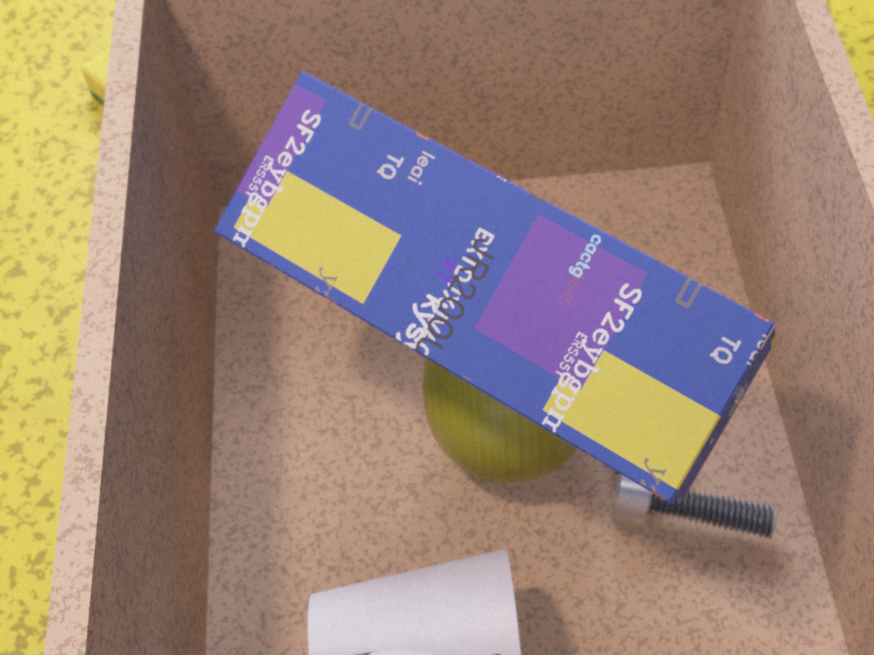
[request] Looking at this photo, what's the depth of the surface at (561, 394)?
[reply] 42.8 cm
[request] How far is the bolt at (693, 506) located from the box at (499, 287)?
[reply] 16.4 cm
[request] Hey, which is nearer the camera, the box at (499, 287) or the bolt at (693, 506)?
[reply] the box
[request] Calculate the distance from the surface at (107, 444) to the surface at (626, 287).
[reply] 18.5 cm
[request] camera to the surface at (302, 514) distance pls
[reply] 56.7 cm
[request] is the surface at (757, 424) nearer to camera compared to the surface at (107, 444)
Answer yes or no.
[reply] no
